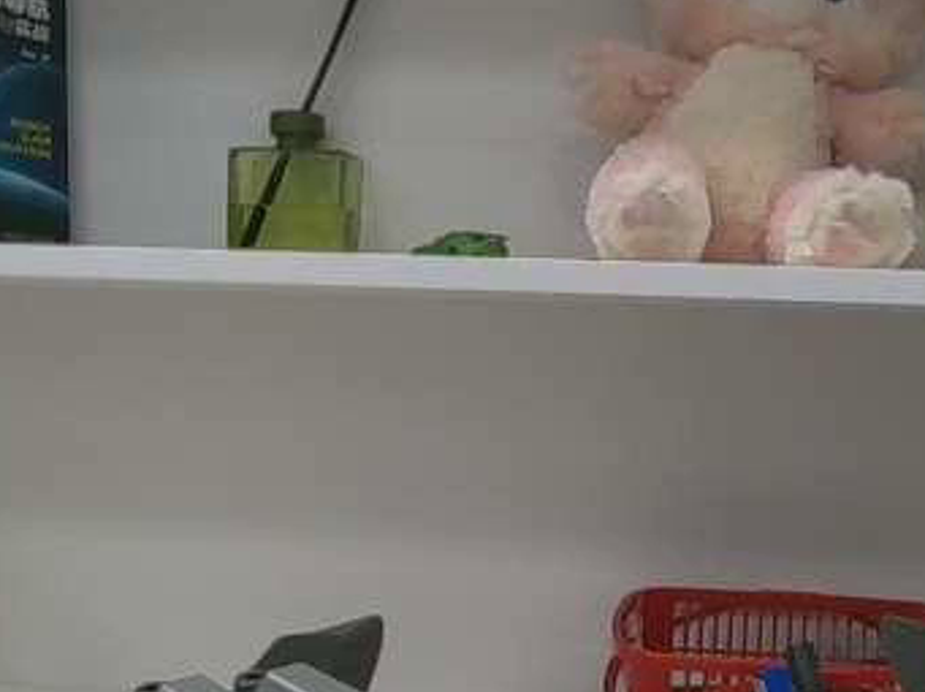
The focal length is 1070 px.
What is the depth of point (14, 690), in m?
0.86
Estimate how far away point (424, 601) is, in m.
0.84
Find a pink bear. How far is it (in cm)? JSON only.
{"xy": [766, 134], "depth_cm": 67.0}
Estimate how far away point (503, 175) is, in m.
0.81
